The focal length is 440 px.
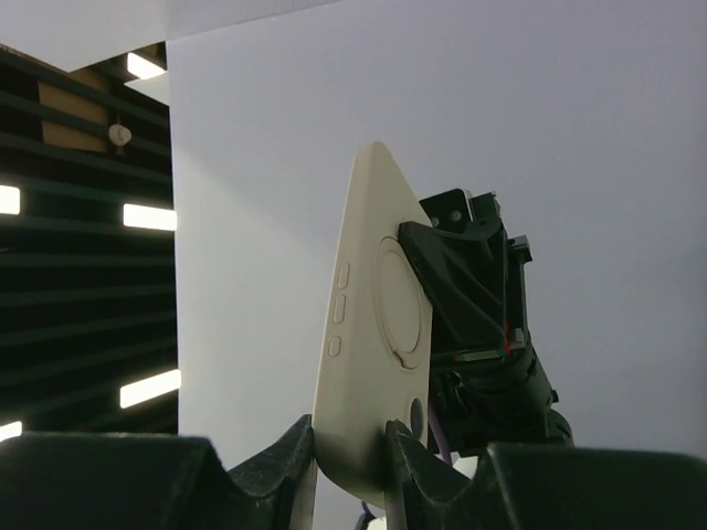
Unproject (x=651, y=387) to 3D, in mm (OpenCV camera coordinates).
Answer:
(419, 172, 600)

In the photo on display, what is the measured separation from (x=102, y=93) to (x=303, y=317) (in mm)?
2700

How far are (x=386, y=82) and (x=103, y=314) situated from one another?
8.904 feet

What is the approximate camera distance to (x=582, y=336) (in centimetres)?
62.9

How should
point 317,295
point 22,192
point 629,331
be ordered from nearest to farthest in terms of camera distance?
point 629,331, point 317,295, point 22,192

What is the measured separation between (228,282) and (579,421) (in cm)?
62.9

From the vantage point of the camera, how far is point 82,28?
79.5 centimetres

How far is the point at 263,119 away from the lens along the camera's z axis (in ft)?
2.624

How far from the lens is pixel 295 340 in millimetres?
776

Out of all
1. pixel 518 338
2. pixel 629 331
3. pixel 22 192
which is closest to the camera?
pixel 518 338

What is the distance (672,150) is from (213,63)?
783 mm

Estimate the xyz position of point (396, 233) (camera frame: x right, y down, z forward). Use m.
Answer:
(0.020, -0.014, 0.198)

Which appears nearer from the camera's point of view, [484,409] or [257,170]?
[484,409]

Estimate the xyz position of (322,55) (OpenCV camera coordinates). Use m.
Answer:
(-0.051, -0.366, 0.762)

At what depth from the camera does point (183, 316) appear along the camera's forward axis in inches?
33.71

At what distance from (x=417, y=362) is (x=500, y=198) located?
54.0 centimetres

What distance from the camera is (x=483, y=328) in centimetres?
22.0

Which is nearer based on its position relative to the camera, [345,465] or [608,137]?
[345,465]

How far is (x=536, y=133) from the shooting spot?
65.0cm

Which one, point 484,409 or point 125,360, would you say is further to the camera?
point 125,360

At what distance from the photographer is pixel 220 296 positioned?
2.717 feet

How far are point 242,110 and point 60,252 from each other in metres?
2.328

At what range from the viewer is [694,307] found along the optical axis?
0.584 metres
